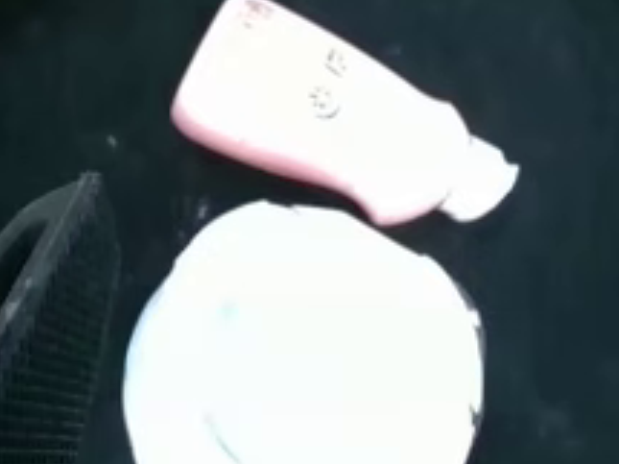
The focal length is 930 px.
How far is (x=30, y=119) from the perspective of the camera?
11.76 inches

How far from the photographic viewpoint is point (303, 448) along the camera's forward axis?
0.833ft

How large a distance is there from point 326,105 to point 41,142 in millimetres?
90

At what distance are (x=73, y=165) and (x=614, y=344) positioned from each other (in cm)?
19.5

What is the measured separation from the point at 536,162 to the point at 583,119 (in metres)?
0.032

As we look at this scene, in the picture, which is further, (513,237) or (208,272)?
(513,237)

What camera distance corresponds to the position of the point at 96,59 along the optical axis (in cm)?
31.3

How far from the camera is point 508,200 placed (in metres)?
0.339

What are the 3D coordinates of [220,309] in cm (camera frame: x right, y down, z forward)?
(-2.3, 2.1, 25.4)

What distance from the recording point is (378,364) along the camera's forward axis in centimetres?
26.5

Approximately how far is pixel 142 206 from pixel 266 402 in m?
0.080

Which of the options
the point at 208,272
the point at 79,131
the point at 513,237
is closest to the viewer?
the point at 208,272

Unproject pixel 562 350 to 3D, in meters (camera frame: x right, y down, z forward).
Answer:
(0.089, 0.041, 0.320)

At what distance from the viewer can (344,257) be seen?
27.1cm

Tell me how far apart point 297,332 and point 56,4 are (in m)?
0.143

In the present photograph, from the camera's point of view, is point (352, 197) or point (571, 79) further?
point (571, 79)

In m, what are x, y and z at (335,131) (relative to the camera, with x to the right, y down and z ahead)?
(0.009, -0.032, 0.299)

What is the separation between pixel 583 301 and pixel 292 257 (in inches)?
4.89

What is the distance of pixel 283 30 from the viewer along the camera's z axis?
30.3 cm

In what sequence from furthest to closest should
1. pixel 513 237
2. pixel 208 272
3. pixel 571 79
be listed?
pixel 571 79 > pixel 513 237 > pixel 208 272

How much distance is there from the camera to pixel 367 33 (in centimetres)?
34.9

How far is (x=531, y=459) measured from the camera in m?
0.301
